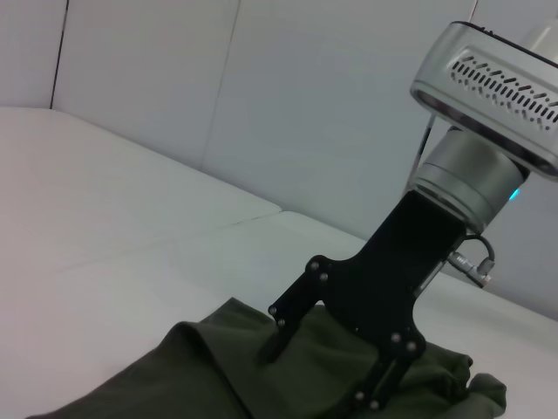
1. How far into the scene is the surface at [180, 362], counting from the camera (metres)? Digits only.
0.396
2. The surface at [180, 362] and the surface at [115, 333]: distance (metres)? Digits only.
0.059
3. What depth does the camera see the surface at [250, 113] at (metres)? Digits only.
0.913
4. Depth to the surface at [115, 333], please. In metres, please. Digits only.
0.415
